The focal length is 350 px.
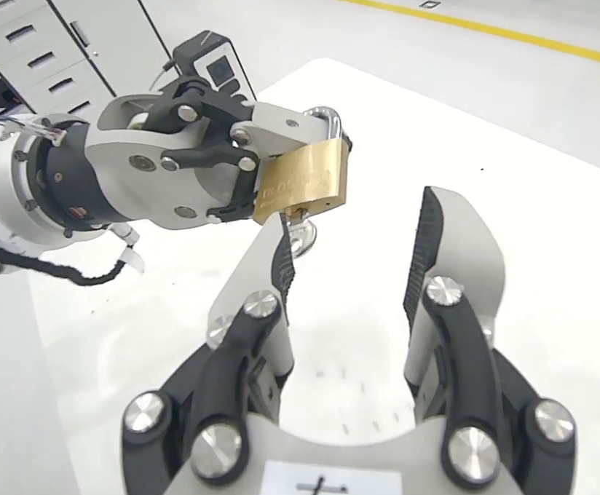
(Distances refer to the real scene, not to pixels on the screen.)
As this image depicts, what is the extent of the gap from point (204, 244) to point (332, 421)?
263 millimetres

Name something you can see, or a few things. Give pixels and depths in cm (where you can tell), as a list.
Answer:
- grey drawer cabinet (60, 36): 159.5 cm
- lock (302, 182): 17.3 cm
- silver shackle (329, 118)
- key (302, 231)

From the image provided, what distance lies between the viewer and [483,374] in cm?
6.8

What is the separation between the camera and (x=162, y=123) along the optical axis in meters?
0.174

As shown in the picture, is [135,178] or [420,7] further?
[420,7]

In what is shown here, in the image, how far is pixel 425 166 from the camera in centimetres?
41.1

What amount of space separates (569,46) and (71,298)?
222.2 centimetres

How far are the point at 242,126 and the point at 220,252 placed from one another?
0.936ft

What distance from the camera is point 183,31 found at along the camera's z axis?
2945 mm

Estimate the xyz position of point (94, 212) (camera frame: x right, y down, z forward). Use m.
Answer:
(-0.118, -0.021, 0.209)

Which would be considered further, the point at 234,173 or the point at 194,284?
the point at 194,284

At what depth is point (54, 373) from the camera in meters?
0.433

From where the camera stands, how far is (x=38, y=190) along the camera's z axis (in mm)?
198

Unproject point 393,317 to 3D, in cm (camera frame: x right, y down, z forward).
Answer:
(9.1, 6.4, 32.5)

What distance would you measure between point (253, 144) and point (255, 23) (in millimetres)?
3083

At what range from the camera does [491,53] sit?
5.360 feet

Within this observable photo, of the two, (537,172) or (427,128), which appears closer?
(537,172)

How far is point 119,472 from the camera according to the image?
34.1cm
